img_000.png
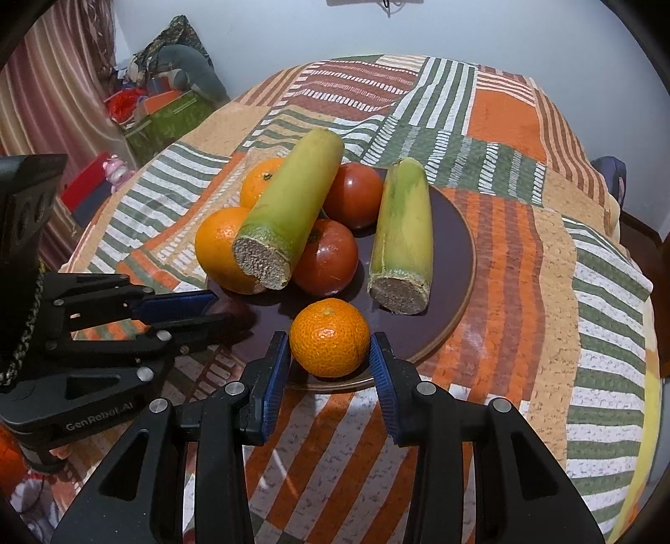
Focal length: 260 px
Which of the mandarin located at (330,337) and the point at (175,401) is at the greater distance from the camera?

point at (175,401)

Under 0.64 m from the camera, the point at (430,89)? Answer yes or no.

yes

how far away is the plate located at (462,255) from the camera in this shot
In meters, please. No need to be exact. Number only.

0.14

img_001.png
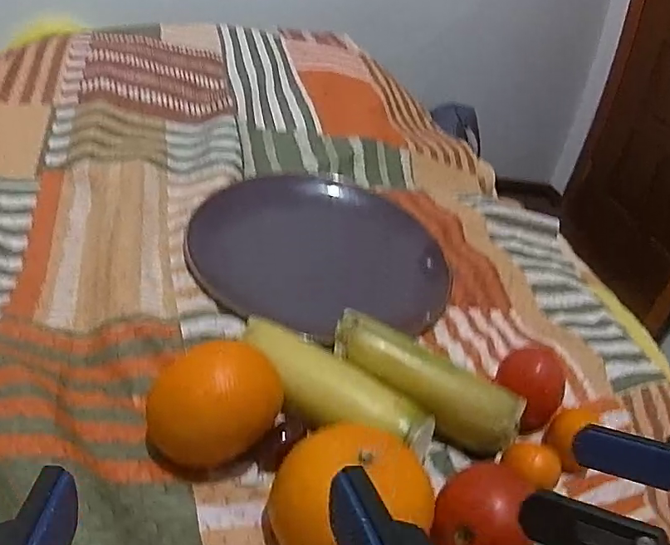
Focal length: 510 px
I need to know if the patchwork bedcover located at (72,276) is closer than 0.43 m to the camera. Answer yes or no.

yes

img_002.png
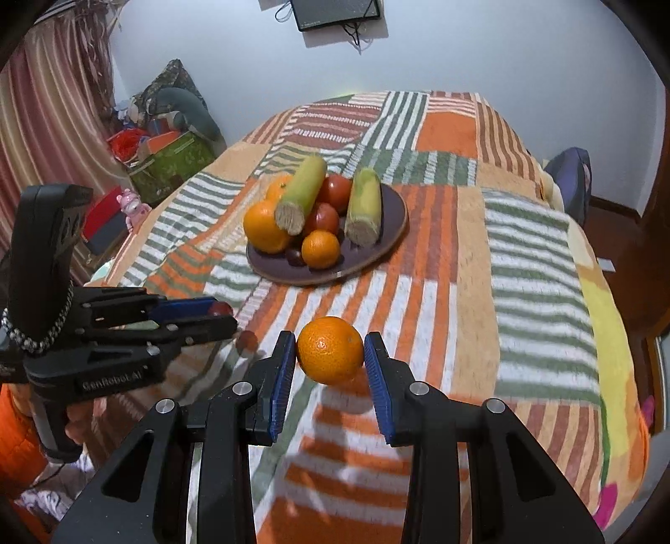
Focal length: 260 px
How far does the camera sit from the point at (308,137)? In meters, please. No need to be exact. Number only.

0.47

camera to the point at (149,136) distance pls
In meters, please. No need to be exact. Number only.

1.13

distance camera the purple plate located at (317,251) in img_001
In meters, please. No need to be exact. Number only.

0.38

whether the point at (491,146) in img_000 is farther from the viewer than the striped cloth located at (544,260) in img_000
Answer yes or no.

yes

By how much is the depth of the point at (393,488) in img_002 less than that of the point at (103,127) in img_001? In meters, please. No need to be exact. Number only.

0.32

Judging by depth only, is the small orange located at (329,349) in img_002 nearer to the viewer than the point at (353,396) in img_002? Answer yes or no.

yes

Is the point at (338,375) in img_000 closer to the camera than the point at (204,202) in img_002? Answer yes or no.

yes

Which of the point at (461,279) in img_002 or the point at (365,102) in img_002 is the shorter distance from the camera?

point at (461,279) in img_002

